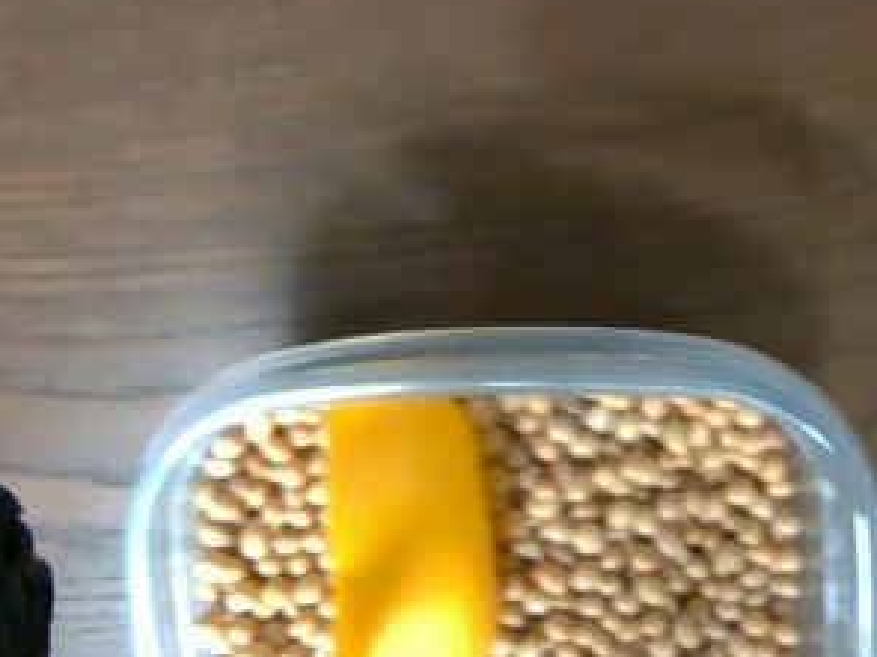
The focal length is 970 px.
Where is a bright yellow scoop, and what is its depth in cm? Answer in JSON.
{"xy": [408, 515], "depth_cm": 19.6}
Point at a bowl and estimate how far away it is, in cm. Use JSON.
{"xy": [480, 361], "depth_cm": 20.1}
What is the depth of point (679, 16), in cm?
25.7
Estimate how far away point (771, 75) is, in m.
0.258
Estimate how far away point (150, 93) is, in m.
0.265
